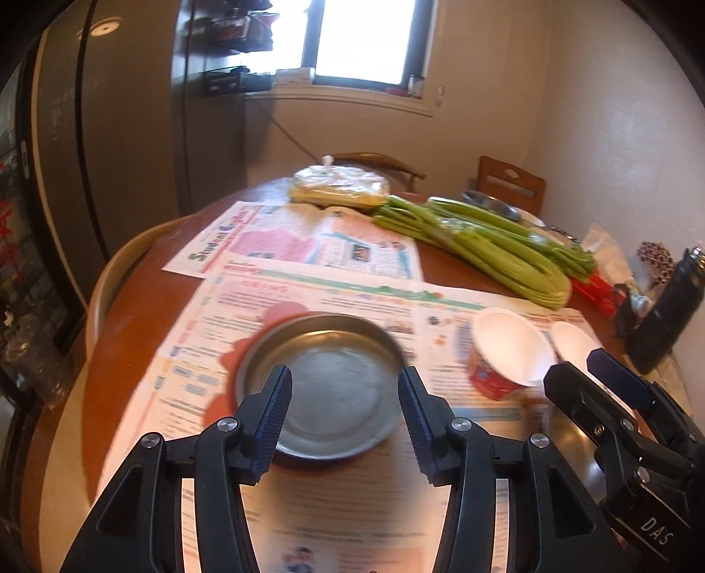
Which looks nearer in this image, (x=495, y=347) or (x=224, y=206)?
(x=495, y=347)

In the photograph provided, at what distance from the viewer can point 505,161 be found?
1.188 meters

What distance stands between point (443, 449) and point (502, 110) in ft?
5.281

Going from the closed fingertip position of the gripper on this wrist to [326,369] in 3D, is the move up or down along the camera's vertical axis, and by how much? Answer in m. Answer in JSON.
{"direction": "down", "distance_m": 0.023}

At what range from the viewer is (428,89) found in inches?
38.44

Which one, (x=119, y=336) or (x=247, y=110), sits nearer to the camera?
(x=119, y=336)

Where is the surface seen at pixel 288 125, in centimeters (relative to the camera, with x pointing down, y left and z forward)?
(-86.0, 29.2, 110.7)

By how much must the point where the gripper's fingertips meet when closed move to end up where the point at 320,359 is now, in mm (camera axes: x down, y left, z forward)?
(16, 25, 108)

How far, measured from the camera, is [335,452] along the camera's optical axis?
162mm

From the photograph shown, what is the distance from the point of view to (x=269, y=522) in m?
0.143

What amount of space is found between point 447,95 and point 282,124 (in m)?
0.828

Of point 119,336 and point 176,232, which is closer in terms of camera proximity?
point 119,336

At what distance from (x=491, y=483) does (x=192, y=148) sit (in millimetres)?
1007

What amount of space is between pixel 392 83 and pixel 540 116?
0.844 m

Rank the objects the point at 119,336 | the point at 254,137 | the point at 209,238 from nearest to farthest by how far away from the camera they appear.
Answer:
the point at 119,336 < the point at 209,238 < the point at 254,137

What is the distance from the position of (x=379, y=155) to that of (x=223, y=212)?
3.148 feet

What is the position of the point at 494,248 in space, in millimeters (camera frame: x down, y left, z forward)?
(-92, -251, 412)

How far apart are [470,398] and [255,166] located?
1.405 m

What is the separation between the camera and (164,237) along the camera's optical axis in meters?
0.396

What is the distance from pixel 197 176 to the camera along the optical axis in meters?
0.775

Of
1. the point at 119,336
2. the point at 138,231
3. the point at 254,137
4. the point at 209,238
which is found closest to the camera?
the point at 119,336

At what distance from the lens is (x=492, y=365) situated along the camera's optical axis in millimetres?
210

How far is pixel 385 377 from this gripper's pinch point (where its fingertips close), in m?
0.098

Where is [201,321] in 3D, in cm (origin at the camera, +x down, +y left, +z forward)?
(2.1, 16.5, 27.4)

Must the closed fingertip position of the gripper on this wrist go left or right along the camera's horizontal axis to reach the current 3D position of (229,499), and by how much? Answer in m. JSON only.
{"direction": "left", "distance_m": 0.028}

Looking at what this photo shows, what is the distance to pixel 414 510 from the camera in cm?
16.0

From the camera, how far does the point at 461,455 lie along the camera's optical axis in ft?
0.207
